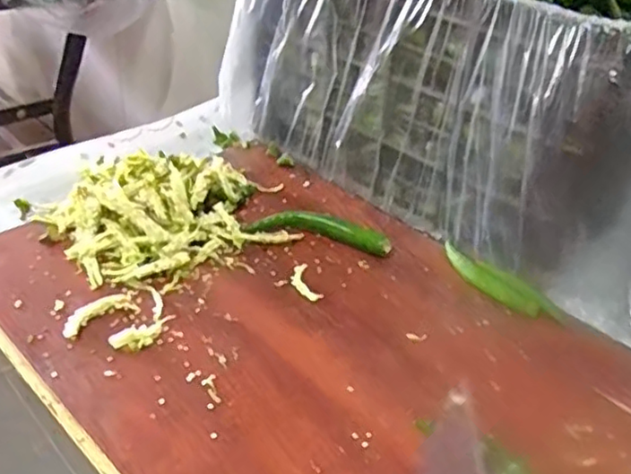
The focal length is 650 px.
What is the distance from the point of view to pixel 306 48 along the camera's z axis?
0.714 metres

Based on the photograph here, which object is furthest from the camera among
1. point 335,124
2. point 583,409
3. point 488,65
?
point 335,124

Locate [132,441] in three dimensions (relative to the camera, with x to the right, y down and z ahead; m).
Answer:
(-0.130, 0.145, 0.461)

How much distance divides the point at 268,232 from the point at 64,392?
255mm

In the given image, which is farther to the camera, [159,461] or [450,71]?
[450,71]

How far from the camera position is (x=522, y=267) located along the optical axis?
0.628 m

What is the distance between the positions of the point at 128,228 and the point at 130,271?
5.2 cm

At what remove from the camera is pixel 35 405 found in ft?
4.337

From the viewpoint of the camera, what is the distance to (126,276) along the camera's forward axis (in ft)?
1.944

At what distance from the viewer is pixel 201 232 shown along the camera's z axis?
65.2 cm

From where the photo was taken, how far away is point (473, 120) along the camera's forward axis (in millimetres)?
592

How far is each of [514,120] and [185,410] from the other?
0.361 metres

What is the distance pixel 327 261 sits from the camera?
2.113 ft

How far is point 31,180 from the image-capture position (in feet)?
2.385

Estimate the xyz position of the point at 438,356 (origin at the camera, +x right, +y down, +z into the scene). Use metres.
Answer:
(0.106, 0.103, 0.555)

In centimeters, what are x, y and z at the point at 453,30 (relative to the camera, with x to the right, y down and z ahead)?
(12.3, -18.5, 57.4)

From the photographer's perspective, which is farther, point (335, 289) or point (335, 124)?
point (335, 124)

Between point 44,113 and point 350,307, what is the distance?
1.248 m

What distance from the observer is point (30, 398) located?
131.5cm

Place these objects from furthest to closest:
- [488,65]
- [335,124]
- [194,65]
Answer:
[194,65]
[335,124]
[488,65]

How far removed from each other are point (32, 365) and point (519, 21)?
1.564 feet

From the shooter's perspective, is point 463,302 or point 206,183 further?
point 206,183

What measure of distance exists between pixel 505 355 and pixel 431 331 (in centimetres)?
6.6
